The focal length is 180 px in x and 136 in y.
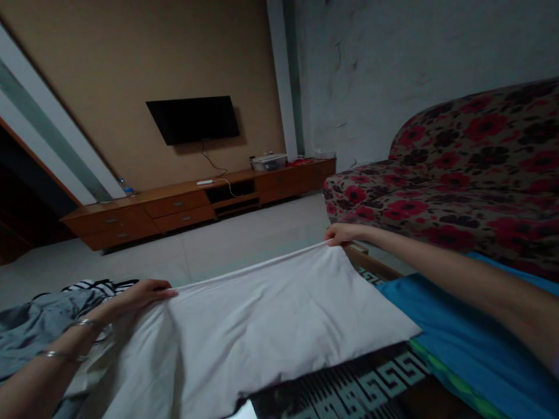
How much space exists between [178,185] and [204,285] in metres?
1.690

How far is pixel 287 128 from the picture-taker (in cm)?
213.5

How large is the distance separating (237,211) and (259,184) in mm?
438

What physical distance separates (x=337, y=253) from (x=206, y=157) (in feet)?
6.123

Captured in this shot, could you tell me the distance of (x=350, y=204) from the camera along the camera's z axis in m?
1.102

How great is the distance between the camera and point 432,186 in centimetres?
107.5

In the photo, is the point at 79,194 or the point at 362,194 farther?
the point at 79,194

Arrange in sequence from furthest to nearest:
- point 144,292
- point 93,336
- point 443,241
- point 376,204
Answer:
point 376,204, point 443,241, point 144,292, point 93,336

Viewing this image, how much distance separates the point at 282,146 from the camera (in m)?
2.329

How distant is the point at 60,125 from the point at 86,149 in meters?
0.226

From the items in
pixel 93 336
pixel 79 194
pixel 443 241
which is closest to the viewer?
pixel 93 336

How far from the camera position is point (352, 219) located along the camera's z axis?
1108mm

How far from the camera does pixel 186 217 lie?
1.599 meters

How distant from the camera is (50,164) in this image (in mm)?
1301

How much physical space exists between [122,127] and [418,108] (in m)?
2.275

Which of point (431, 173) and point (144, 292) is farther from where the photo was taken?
point (431, 173)

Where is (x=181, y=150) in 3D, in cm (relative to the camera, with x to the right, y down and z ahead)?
(-95.9, -75.9, 169.8)

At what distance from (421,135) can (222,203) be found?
5.073 feet

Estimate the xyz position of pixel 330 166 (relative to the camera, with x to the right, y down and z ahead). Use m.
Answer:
(0.561, -0.640, 2.168)

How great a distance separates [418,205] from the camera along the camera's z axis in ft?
2.863

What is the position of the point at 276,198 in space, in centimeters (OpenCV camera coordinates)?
(-4.8, -15.9, 200.0)

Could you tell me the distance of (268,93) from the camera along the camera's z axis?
1895 millimetres

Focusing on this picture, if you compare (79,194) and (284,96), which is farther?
(284,96)
